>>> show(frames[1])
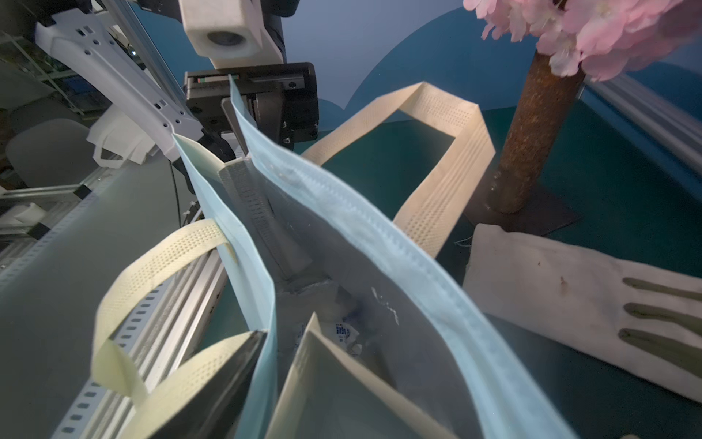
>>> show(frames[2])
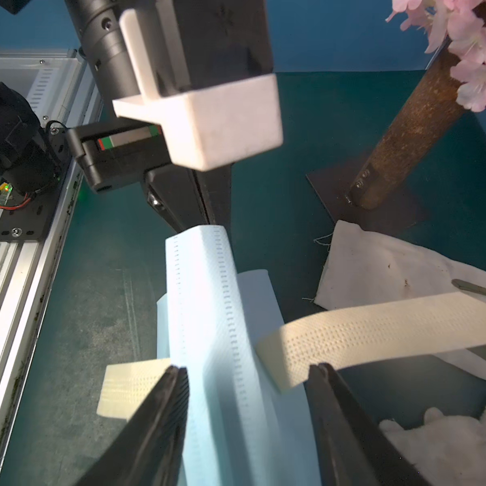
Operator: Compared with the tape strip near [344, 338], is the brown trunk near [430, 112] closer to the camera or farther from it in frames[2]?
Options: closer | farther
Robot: farther
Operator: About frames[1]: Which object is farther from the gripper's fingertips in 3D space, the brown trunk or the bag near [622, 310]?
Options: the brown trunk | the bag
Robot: the bag
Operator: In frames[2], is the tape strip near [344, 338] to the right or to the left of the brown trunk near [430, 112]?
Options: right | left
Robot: left
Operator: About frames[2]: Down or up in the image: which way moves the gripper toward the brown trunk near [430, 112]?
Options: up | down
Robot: up
